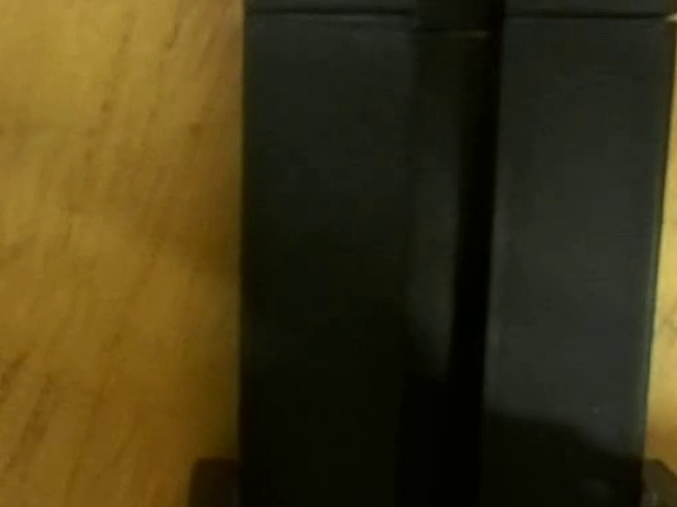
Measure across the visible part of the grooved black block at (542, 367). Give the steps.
Actual size ~ 2.5 cm
Opposite edges: (485, 364), (646, 373)
Apparent size = sqrt((646 - 485)**2 + (373 - 364)**2) = 161 px
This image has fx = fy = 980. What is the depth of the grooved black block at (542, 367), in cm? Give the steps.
Depth = focal length * actual size / apparent size = 980 * 2.5 / 161 = 15.2 cm
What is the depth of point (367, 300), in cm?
14.9
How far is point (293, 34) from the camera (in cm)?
14.5
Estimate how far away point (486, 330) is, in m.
0.152
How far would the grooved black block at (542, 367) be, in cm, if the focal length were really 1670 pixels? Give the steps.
Depth = focal length * actual size / apparent size = 1670 * 2.5 / 161 = 25.9 cm
